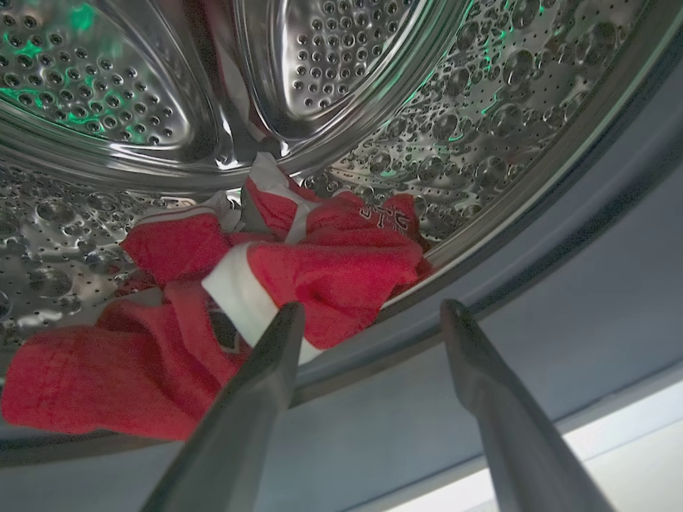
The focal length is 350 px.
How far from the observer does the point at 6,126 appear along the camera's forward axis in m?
0.263

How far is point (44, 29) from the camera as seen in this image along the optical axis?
0.794ft

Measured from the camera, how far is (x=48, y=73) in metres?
0.260

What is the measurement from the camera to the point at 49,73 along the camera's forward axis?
26.1 cm

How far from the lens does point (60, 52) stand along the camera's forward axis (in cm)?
25.6

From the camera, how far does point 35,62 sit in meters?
0.253

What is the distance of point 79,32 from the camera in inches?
9.94

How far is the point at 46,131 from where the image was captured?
11.00 inches

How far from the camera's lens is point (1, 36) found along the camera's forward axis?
232mm
